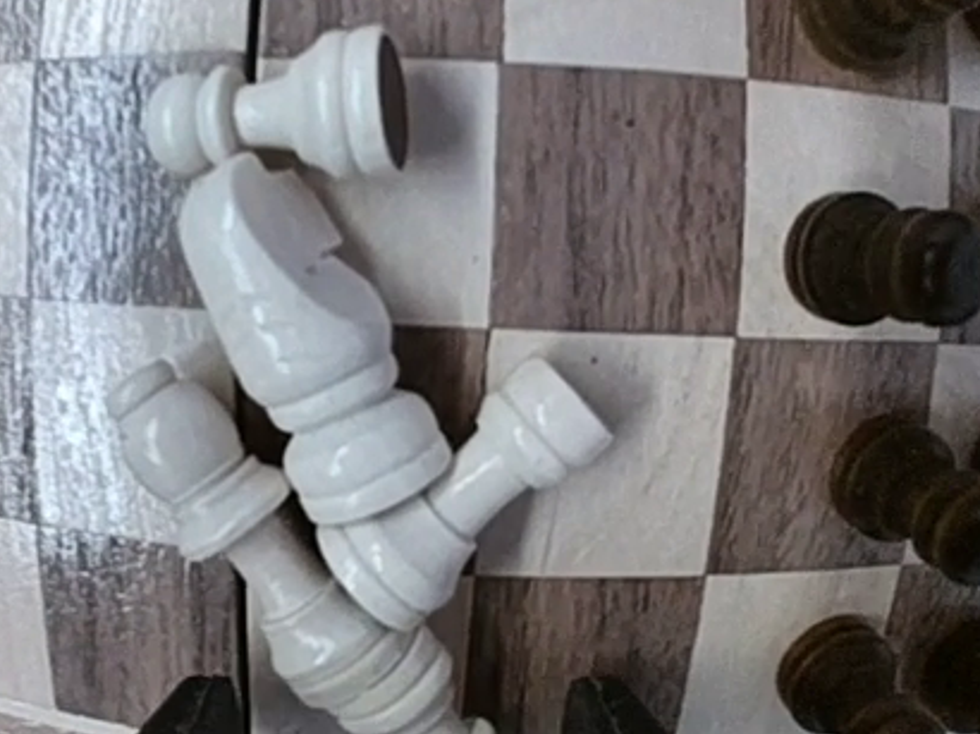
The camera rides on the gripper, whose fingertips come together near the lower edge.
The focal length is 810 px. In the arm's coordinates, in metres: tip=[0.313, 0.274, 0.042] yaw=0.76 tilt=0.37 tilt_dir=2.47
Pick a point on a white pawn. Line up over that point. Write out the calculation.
White pawn: pixel (388, 682)
Going straight down, the gripper lands at: (400, 722)
Error right in the picture ≈ 0.000 m
Error up in the picture ≈ 0.011 m
Picture right, in the arm's axes = (cos(yaw), sin(yaw)) = (cos(0.76), sin(0.76)) = (0.725, 0.689)
Picture up, in the arm's axes = (-sin(yaw), cos(yaw)) = (-0.689, 0.725)
Move = error right × picture right + error up × picture up = 0.000 × (0.725, 0.689) + 0.011 × (-0.689, 0.725) = (-0.008, 0.008) m
New position = tip + move = (0.313, 0.274) + (-0.008, 0.008) = (0.305, 0.282) m
Length of the move = √((-0.008)² + 0.008²) = 0.011 m
Already lined up (within 0.02 m)? 0.011 < 0.02, so yes
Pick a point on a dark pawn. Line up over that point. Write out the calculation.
Dark pawn: pixel (840, 665)
Going straight down, the gripper lands at: (400, 722)
Error right in the picture ≈ 0.056 m
Error up in the picture ≈ 0.006 m
Picture right, in the arm's axes = (cos(yaw), sin(yaw)) = (cos(0.76), sin(0.76)) = (0.725, 0.689)
Picture up, in the arm's axes = (-sin(yaw), cos(yaw)) = (-0.689, 0.725)
Move = error right × picture right + error up × picture up = 0.056 × (0.725, 0.689) + 0.006 × (-0.689, 0.725) = (0.036, 0.043) m
New position = tip + move = (0.313, 0.274) + (0.036, 0.043) = (0.349, 0.317) m
Length of the move = √(0.036² + 0.043²) = 0.056 m
Already lined up (within 0.02 m)? 0.056 ≥ 0.02, so no
